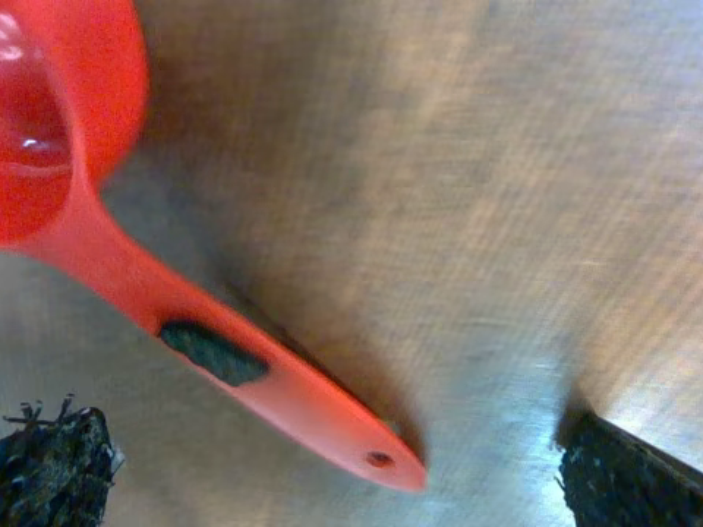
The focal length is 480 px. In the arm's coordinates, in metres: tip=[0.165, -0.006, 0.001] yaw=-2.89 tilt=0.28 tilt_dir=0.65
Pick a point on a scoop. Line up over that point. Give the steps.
Scoop: pixel (15, 73)
Where the gripper would land: (353, 408)
Offset right in the image ≈ -0.056 m
Offset up in the image ≈ 0.066 m
Image right, in the arm's axes = (cos(yaw), sin(yaw)) = (cos(-2.89), sin(-2.89)) = (-0.969, -0.249)
Image up, in the arm's axes = (-sin(yaw), cos(yaw)) = (0.249, -0.969)
Move = offset right × image right + offset up × image up = -0.056 × (-0.969, -0.249) + 0.066 × (0.249, -0.969) = (0.071, -0.050) m
Goal = tip + move = (0.165, -0.006) + (0.071, -0.050) = (0.236, -0.056) m
Distance to move = √(0.071² + (-0.050)²) = 0.087 m
Already lined up (within 0.02 m)? 0.087 ≥ 0.02, so no
